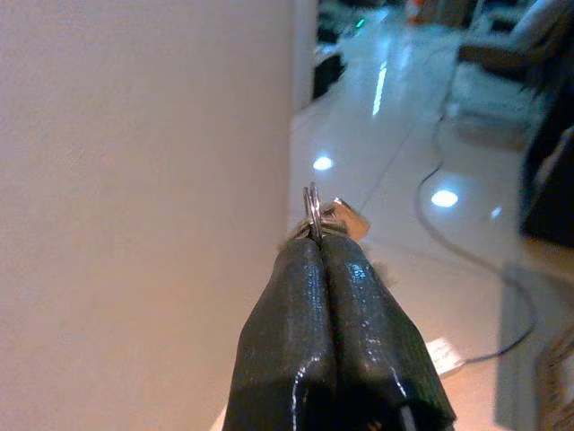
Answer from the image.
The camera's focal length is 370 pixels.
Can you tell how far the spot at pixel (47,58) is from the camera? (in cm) I'd say 21.4 cm.
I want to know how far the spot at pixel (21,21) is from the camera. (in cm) Depth: 19.6 cm.
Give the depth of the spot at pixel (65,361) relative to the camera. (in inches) It's roughly 11.8 in from the lens.
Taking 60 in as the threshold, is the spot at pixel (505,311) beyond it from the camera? Nope.
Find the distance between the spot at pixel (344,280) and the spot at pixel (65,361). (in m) Roughly 0.319 m.
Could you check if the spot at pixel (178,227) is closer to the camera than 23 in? Yep.
